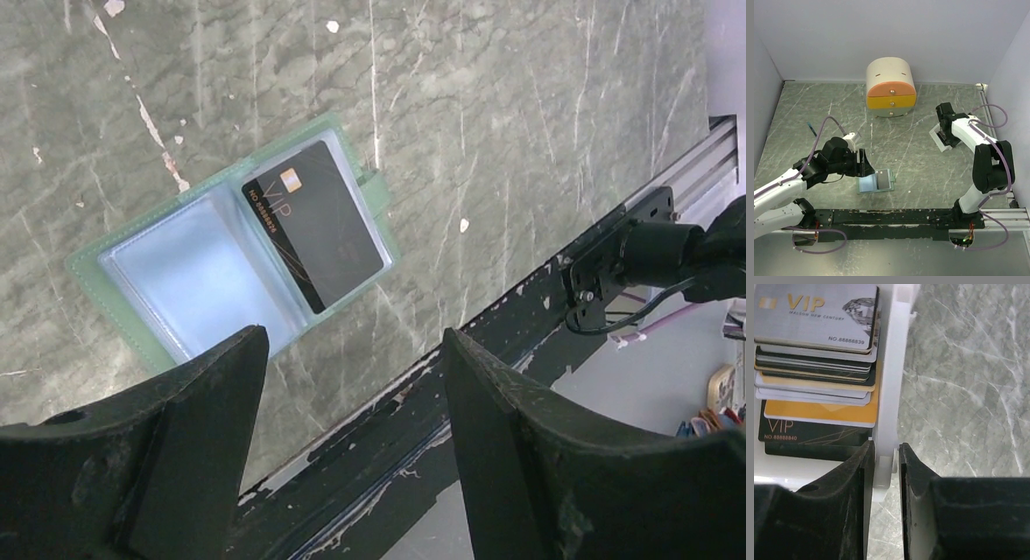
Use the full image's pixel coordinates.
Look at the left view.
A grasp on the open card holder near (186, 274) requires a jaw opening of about 4 in.
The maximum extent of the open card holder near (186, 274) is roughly 6 in.
